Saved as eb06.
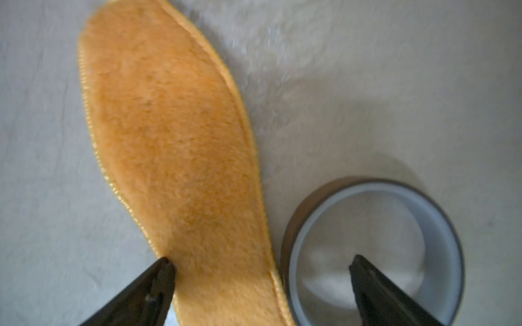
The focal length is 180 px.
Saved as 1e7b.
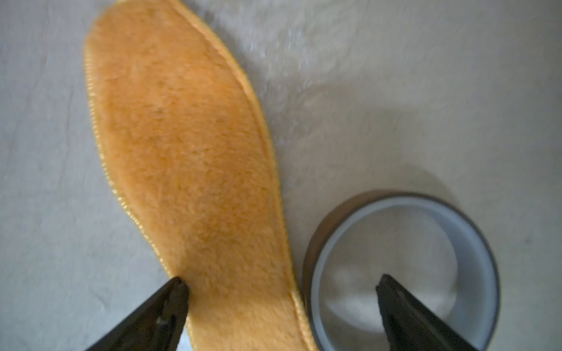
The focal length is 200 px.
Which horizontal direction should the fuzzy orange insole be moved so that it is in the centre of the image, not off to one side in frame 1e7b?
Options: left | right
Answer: right
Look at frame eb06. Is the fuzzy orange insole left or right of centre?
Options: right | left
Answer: left
